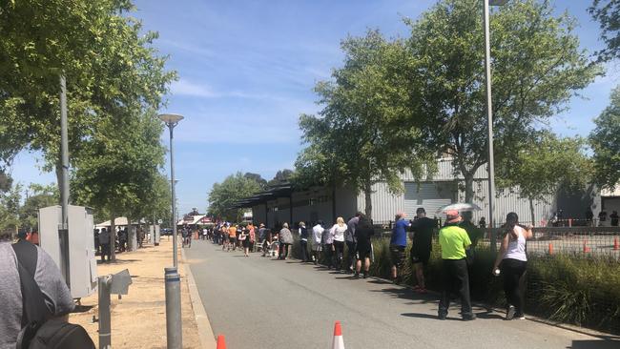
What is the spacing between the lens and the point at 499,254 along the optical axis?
904 cm

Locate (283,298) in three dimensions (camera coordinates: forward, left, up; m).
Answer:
(11.81, 0.56, -2.67)

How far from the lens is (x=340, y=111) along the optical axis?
31.9 meters

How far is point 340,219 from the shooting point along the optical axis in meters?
17.6

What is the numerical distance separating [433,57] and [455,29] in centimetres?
119

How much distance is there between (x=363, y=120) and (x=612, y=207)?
35.5 metres

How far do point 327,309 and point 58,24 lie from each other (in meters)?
6.66

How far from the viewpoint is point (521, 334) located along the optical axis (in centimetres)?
774

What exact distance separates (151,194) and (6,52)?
22.8m

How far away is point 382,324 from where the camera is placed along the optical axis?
28.4 ft

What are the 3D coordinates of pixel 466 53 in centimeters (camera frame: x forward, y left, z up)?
(1681, -479, 369)

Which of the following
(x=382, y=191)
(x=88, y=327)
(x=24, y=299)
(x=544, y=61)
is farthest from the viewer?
(x=382, y=191)

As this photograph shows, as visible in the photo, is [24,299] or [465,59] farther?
[465,59]

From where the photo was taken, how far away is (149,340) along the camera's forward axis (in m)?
8.13

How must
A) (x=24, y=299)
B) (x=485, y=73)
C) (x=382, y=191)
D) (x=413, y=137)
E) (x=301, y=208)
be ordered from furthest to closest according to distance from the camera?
(x=301, y=208) > (x=382, y=191) > (x=413, y=137) > (x=485, y=73) > (x=24, y=299)

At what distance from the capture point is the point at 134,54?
12.8m

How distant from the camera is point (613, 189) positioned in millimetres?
42344

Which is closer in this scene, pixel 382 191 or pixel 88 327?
pixel 88 327

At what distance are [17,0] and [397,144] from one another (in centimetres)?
1674

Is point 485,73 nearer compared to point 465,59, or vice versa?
point 485,73

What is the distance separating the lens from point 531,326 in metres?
8.23

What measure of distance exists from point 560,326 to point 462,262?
1699 mm

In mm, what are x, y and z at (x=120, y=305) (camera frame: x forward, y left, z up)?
(11742, 4039, -2798)
